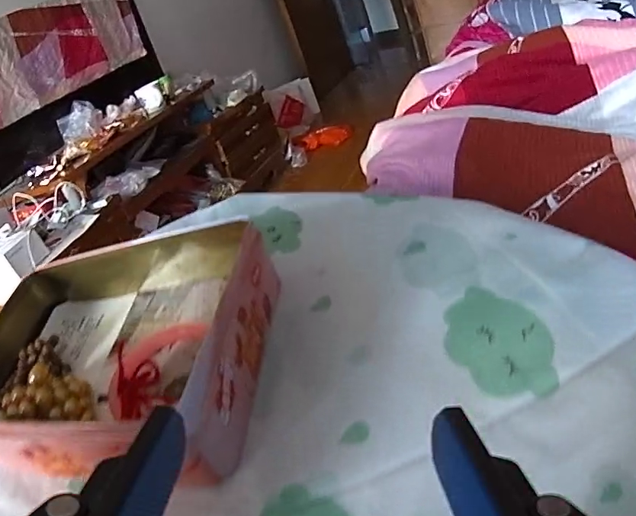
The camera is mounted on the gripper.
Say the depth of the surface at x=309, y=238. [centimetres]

approximately 32.0 centimetres

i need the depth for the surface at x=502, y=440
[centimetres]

approximately 15.6 centimetres

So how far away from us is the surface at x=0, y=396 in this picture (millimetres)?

approximately 239 millimetres

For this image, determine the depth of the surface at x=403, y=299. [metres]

approximately 0.240 metres

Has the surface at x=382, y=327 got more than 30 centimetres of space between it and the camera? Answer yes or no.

no

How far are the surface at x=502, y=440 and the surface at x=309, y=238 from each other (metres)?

approximately 0.198 metres

